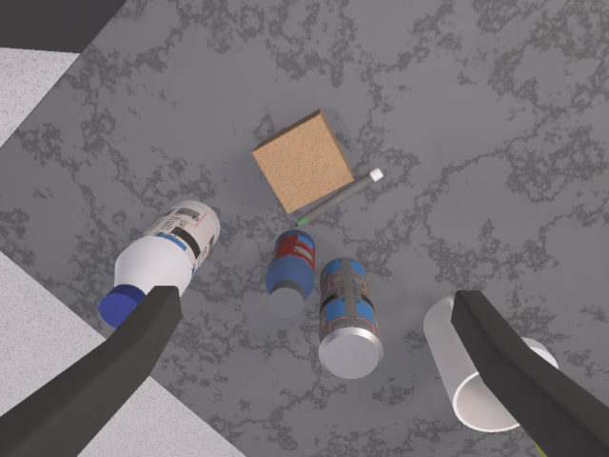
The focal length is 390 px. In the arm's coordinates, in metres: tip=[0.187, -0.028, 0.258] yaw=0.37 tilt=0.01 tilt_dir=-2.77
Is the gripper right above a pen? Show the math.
Pen: at (341, 196)
Spot straight below the gripper: (320, 164)
Gap right in the image ≈ 0.022 m
Gap up in the image ≈ -0.043 m
Image right, in the arm's axes = (cos(yaw), sin(yaw)) = (cos(0.37), sin(0.37)) = (0.932, 0.362)
Image up, in the arm's axes = (-sin(yaw), cos(yaw)) = (-0.362, 0.932)
Move = gap right * image right + gap up * image up = 0.022 * (0.932, 0.362) + (-0.043) * (-0.362, 0.932) = (0.036, -0.032) m
New position = tip + move = (0.187, -0.028) + (0.036, -0.032) = (0.223, -0.060) m
Distance to move = sqrt(0.036^2 + (-0.032)^2) = 0.048 m
Lined up (within 0.02 m)? 0.048 >= 0.02, so no
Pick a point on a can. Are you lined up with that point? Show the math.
Can: at (347, 321)
Spot straight below the gripper: (320, 164)
Gap right in the image ≈ 0.025 m
Gap up in the image ≈ -0.115 m
Image right, in the arm's axes = (cos(yaw), sin(yaw)) = (cos(0.37), sin(0.37)) = (0.932, 0.362)
Image up, in the arm's axes = (-sin(yaw), cos(yaw)) = (-0.362, 0.932)
Move = gap right * image right + gap up * image up = 0.025 * (0.932, 0.362) + (-0.115) * (-0.362, 0.932) = (0.065, -0.098) m
New position = tip + move = (0.187, -0.028) + (0.065, -0.098) = (0.252, -0.126) m
Distance to move = sqrt(0.065^2 + (-0.098)^2) = 0.118 m
Lined up (within 0.02 m)? 0.118 >= 0.02, so no
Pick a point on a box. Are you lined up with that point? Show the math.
Box: at (304, 162)
Spot straight below the gripper: (320, 164)
Gap right in the image ≈ -0.014 m
Gap up in the image ≈ 0.001 m
Image right, in the arm's axes = (cos(yaw), sin(yaw)) = (cos(0.37), sin(0.37)) = (0.932, 0.362)
Image up, in the arm's axes = (-sin(yaw), cos(yaw)) = (-0.362, 0.932)
Move = gap right * image right + gap up * image up = -0.014 * (0.932, 0.362) + 0.001 * (-0.362, 0.932) = (-0.013, -0.004) m
New position = tip + move = (0.187, -0.028) + (-0.013, -0.004) = (0.174, -0.032) m
Distance to move = sqrt((-0.013)^2 + (-0.004)^2) = 0.014 m
Lined up (within 0.02 m)? 0.014 < 0.02, so yes
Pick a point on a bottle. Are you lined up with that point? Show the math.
Bottle: at (290, 273)
Spot straight below the gripper: (320, 164)
Gap right in the image ≈ -0.024 m
Gap up in the image ≈ -0.090 m
Image right, in the arm's axes = (cos(yaw), sin(yaw)) = (cos(0.37), sin(0.37)) = (0.932, 0.362)
Image up, in the arm's axes = (-sin(yaw), cos(yaw)) = (-0.362, 0.932)
Move = gap right * image right + gap up * image up = -0.024 * (0.932, 0.362) + (-0.090) * (-0.362, 0.932) = (0.010, -0.093) m
New position = tip + move = (0.187, -0.028) + (0.010, -0.093) = (0.197, -0.121) m
Distance to move = sqrt(0.010^2 + (-0.093)^2) = 0.094 m
Lined up (within 0.02 m)? 0.094 >= 0.02, so no
